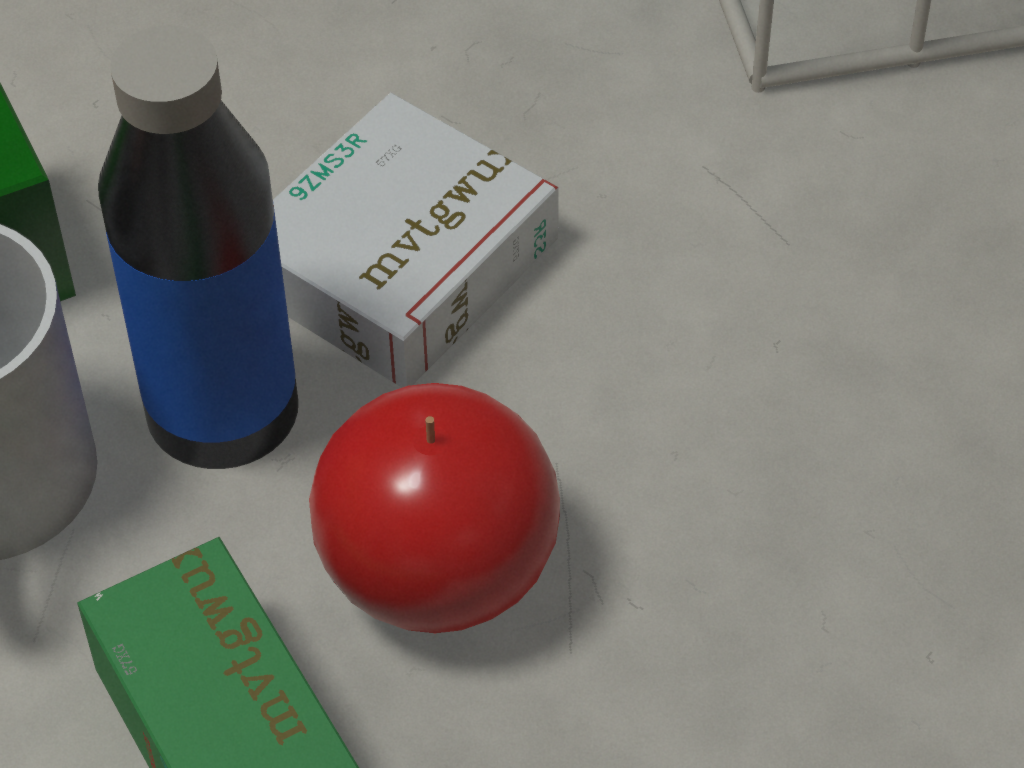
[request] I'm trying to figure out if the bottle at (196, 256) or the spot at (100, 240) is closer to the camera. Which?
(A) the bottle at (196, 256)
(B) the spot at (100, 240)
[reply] A
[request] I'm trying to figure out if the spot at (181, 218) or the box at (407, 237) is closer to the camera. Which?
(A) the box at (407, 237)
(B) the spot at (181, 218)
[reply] B
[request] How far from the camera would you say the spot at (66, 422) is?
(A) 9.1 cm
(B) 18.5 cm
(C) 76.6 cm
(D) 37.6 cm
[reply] C
